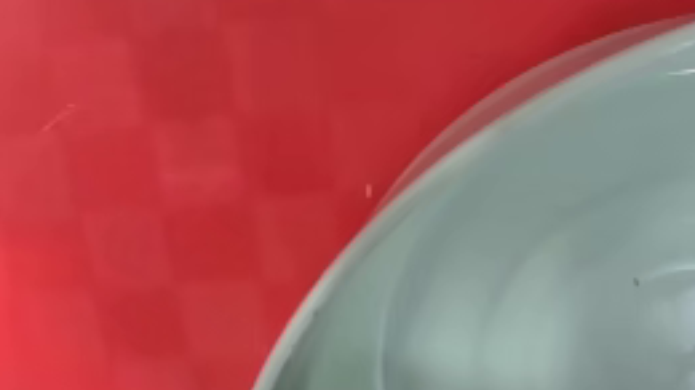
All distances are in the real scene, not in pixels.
Input: I'm wondering how far the spot at column 426, row 284 is from the spot at column 193, row 247.
Output: 3.5cm.
Input: In this picture, how far from the camera is the spot at column 426, row 284?
Output: 11.2cm.
Input: How much distance lies between the spot at column 220, row 356 and the spot at column 538, row 212, point to point?
Output: 5.3cm.
Input: How far into the scene is the spot at column 519, row 308, counting from the camera?
Output: 11.5cm.
